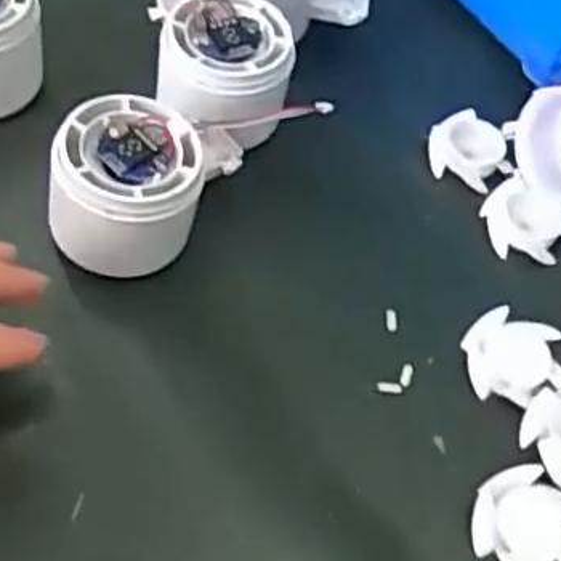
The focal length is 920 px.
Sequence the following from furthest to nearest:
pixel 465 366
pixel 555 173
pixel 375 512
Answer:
1. pixel 555 173
2. pixel 465 366
3. pixel 375 512

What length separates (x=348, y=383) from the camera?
1.198 ft

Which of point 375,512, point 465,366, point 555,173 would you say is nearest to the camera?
point 375,512

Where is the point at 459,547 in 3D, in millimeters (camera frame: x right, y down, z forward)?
(65, 97, 339)

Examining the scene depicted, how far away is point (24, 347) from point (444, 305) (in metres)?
0.183

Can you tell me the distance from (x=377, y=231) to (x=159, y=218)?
0.113 meters

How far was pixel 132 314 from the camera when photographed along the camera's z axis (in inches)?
14.60

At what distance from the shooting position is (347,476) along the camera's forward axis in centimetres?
34.4

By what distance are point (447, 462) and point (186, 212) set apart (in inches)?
5.42

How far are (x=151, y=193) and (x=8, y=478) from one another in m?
0.123

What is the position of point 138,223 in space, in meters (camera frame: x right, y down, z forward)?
(-0.053, -0.021, 0.340)

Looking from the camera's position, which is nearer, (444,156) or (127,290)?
(127,290)

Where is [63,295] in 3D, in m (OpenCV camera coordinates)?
(-0.088, 0.006, 0.369)

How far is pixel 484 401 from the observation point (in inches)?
14.67

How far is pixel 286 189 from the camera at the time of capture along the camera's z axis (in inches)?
16.43

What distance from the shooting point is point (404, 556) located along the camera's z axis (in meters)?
0.334

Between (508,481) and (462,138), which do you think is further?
(462,138)

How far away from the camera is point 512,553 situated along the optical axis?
330 millimetres

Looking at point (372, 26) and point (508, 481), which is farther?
point (372, 26)

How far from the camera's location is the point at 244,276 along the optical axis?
37.8 centimetres

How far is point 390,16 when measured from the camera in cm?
45.4

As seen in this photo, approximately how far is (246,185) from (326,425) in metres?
0.114

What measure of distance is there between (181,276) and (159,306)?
0.051 feet
